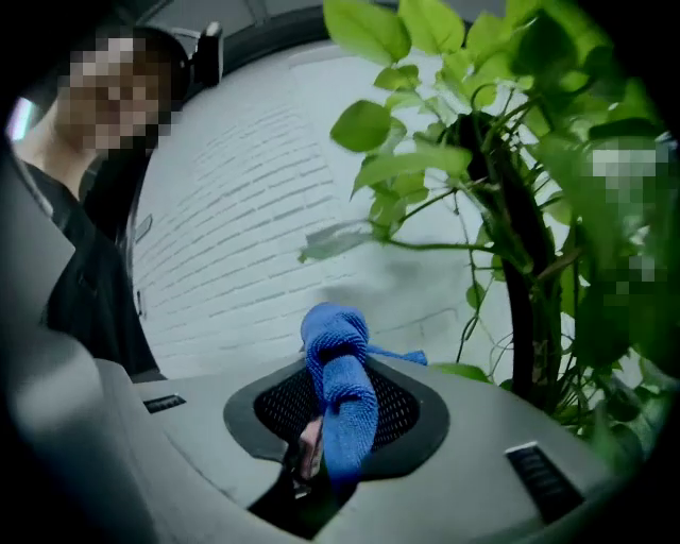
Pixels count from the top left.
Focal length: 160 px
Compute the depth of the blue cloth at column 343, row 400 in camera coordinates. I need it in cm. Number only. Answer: 6.6
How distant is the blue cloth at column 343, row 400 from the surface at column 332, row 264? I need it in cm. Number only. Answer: 45.9
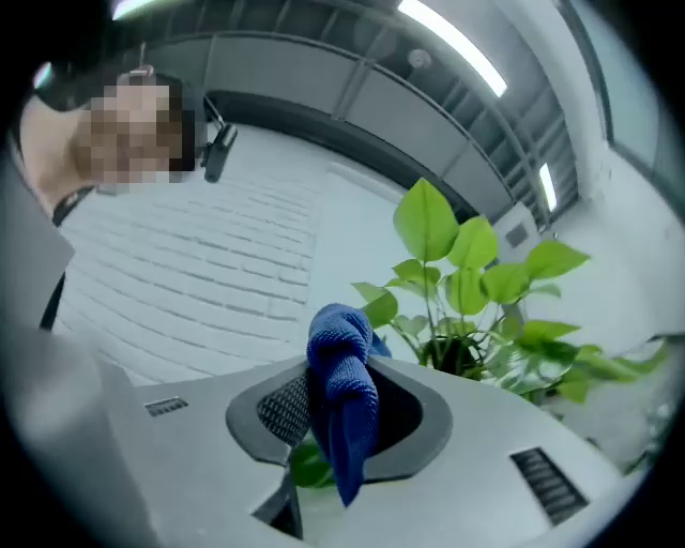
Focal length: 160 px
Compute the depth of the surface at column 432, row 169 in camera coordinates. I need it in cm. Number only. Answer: 155.8
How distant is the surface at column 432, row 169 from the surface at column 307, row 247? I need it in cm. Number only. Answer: 184.4
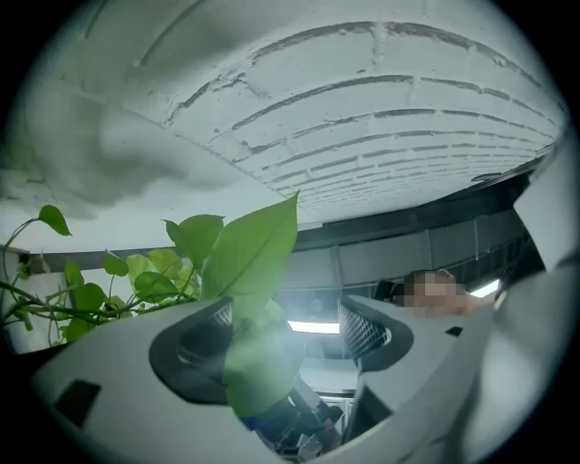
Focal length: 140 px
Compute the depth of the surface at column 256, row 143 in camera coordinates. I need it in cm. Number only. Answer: 20.2
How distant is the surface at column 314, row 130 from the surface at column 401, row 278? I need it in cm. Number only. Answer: 226.9
